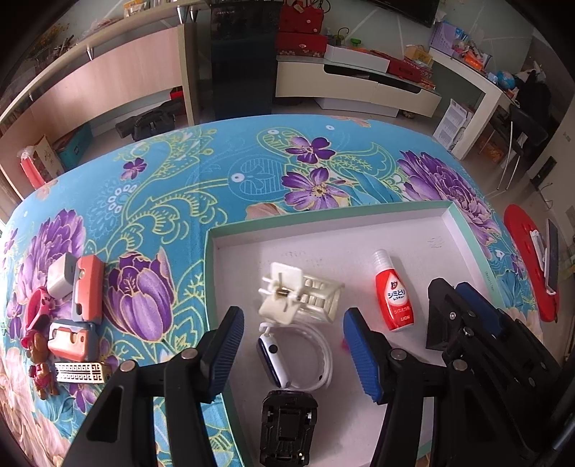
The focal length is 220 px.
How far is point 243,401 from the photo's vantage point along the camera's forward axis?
5.38 inches

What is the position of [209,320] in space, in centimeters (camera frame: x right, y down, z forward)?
(-5.7, 4.7, 14.1)

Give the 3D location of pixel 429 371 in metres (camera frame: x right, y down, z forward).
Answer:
(0.056, 0.048, 0.067)

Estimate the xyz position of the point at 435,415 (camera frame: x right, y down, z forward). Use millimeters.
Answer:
(57, 65, 55)

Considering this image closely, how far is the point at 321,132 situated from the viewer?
0.297m

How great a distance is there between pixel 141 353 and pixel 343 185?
0.279 metres

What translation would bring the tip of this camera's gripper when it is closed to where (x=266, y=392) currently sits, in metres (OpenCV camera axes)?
(-0.019, 0.071, 0.012)

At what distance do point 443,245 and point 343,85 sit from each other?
126.7cm

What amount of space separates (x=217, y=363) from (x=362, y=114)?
5.390ft

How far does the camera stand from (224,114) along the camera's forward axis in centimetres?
100.1

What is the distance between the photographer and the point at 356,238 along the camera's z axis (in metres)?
0.217

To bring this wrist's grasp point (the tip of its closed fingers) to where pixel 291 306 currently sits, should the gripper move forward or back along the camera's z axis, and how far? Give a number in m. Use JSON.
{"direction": "forward", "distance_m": 0.022}

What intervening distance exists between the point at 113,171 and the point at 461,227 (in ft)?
1.604

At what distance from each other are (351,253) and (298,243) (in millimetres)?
52

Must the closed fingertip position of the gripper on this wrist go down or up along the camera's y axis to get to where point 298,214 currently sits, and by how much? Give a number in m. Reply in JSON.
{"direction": "up", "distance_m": 0.068}

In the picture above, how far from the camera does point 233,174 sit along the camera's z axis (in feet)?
0.793

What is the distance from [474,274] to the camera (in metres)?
0.207

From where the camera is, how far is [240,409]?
133mm

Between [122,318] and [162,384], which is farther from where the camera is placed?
[122,318]

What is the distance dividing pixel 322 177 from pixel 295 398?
23.3 centimetres

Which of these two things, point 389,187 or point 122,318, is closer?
point 122,318

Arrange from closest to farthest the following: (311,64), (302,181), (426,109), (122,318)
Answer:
(122,318) < (302,181) < (311,64) < (426,109)

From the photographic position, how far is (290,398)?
113 millimetres

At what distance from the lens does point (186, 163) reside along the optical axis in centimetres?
24.2

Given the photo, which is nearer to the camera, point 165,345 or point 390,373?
point 390,373

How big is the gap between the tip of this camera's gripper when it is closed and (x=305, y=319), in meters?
0.047

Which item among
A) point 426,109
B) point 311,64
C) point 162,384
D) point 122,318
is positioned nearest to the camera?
point 162,384
